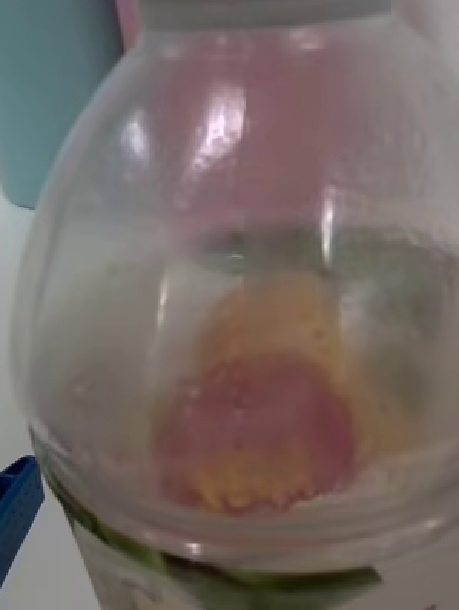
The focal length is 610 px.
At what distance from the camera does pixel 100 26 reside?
403mm

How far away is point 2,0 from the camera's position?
0.388 metres

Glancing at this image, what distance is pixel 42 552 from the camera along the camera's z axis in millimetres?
219

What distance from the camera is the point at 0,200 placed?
503 millimetres

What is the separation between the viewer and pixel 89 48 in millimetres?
407

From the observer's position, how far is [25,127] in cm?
43.7

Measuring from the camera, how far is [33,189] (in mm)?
465

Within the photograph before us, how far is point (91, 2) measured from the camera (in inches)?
15.47

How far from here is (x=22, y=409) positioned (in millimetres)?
270
